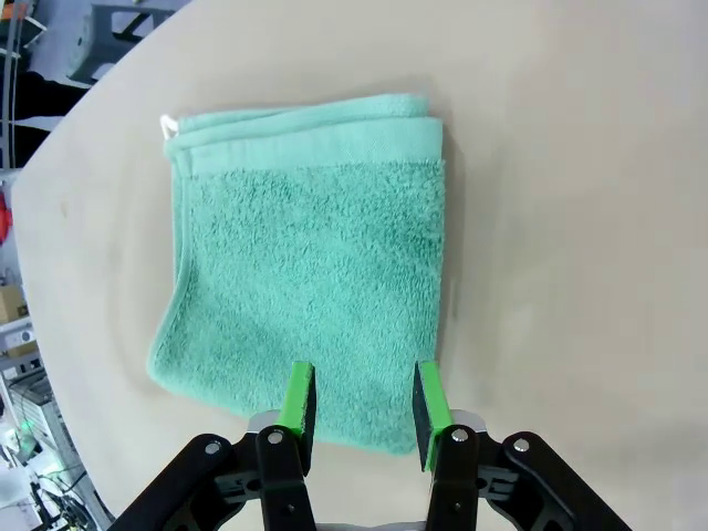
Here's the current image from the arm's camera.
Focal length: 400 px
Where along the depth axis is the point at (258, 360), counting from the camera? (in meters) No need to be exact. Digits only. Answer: 0.22
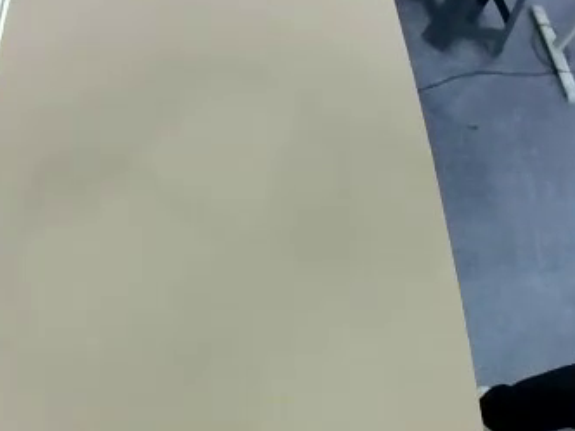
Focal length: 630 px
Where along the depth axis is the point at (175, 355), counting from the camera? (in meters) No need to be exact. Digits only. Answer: 0.66
